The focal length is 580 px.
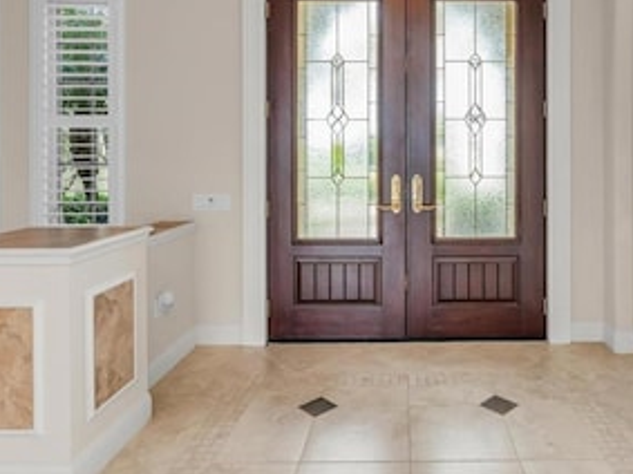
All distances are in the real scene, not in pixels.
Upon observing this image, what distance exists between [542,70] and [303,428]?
103 inches

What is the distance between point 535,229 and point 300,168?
1.65 metres

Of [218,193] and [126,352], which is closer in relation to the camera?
[126,352]

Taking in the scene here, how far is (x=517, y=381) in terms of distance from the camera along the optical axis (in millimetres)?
3310

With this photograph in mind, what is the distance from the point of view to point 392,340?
13.3 feet

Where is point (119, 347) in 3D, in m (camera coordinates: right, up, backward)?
(-0.85, -0.46, -2.90)

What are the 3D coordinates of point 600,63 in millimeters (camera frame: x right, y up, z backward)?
(1904, 1156, -3531)

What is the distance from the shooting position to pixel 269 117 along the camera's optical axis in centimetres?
396

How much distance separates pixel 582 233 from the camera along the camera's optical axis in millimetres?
3749

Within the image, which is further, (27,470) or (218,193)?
(218,193)

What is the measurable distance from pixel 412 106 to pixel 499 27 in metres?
0.80

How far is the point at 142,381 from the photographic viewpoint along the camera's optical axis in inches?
123

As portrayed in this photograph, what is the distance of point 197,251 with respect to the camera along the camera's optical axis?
164 inches

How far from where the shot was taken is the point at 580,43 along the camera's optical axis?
3.53 metres

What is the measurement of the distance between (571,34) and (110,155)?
129 inches

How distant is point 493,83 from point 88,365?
9.18ft

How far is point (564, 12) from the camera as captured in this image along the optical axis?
348 centimetres

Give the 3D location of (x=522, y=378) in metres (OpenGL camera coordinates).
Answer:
(1.19, -0.79, -3.33)

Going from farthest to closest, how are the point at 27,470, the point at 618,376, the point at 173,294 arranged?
1. the point at 173,294
2. the point at 618,376
3. the point at 27,470

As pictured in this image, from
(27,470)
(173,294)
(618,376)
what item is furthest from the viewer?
(173,294)

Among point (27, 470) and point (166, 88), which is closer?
point (27, 470)

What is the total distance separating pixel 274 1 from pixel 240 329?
2225 millimetres

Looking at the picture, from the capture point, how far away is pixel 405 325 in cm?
403
